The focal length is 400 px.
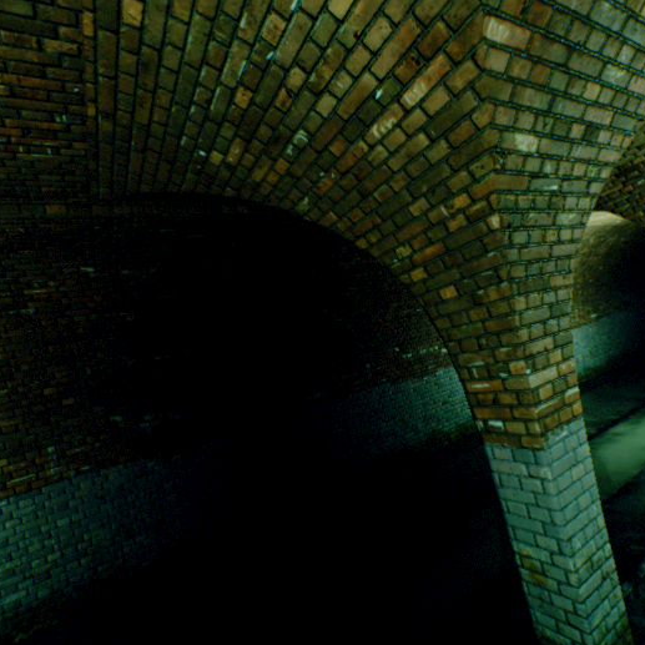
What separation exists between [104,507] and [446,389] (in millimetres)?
6521

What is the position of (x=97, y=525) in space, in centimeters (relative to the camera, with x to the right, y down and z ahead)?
(-291, 268, 537)

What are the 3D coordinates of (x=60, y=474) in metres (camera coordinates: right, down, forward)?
(-3.31, 1.96, 5.29)

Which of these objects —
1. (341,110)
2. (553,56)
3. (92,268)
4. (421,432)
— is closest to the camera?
(553,56)

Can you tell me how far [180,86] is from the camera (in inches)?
91.2

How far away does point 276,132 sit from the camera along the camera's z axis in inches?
96.5

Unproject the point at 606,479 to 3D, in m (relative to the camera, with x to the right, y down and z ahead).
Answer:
(4.88, 2.69, 6.35)

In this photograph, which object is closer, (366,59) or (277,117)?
(366,59)

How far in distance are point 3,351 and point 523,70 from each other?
571 centimetres

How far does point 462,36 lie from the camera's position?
1598 millimetres

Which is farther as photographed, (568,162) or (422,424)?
(422,424)

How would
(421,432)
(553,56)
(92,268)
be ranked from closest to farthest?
1. (553,56)
2. (92,268)
3. (421,432)

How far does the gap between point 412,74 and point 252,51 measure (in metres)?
0.79

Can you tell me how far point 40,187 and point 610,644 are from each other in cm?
498

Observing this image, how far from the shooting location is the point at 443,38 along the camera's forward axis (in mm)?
1635

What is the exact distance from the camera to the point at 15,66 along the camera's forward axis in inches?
84.7

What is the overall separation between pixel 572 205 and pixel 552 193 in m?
0.25

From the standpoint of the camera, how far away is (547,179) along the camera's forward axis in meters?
2.14

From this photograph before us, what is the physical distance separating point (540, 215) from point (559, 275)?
0.45 m

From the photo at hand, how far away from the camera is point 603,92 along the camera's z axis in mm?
2077

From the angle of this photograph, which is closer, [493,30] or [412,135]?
[493,30]

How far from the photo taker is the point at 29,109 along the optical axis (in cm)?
244

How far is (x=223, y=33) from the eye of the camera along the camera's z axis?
6.44ft
